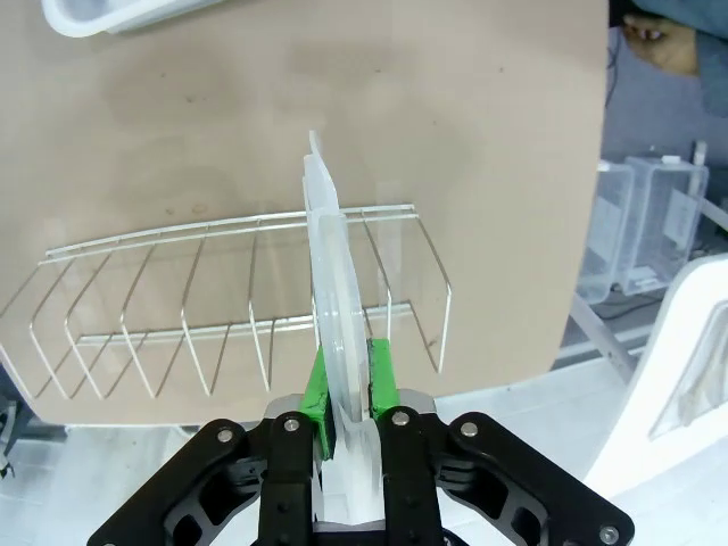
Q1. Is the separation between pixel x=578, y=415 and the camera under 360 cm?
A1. Yes.

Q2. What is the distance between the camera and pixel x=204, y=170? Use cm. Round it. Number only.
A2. 26

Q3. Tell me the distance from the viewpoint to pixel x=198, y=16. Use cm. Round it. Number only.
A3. 21

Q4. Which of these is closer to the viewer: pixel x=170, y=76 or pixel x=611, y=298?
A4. pixel x=170, y=76

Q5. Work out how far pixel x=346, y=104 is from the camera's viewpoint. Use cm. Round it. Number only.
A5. 25

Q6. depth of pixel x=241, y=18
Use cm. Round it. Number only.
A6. 22

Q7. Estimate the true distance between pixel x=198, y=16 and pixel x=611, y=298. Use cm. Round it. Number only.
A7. 177

